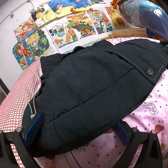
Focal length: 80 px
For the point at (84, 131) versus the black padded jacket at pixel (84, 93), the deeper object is the black padded jacket at pixel (84, 93).
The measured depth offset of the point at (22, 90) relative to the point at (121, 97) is 165 millimeters.
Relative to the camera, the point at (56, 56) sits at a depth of 483 millimeters.
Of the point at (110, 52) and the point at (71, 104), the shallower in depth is the point at (71, 104).
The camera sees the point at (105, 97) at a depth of 91 millimeters.
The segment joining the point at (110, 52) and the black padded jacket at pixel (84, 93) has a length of 87 millimeters.
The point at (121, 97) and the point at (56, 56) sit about 495 millimeters from each other.
